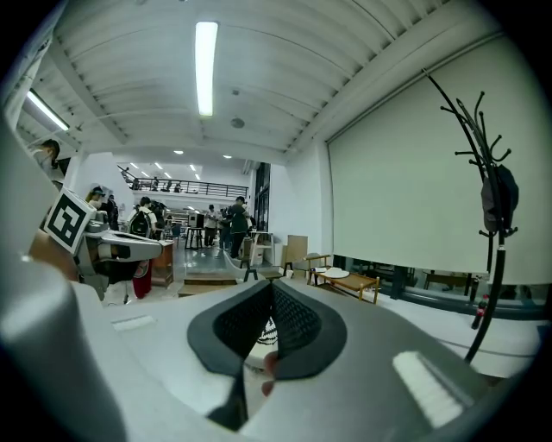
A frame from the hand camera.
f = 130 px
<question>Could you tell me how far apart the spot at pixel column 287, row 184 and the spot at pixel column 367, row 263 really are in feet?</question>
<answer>7.1</answer>
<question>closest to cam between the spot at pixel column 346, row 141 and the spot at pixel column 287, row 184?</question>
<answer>spot at pixel column 346, row 141</answer>
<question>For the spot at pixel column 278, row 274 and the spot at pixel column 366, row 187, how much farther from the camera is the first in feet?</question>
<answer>3.7</answer>
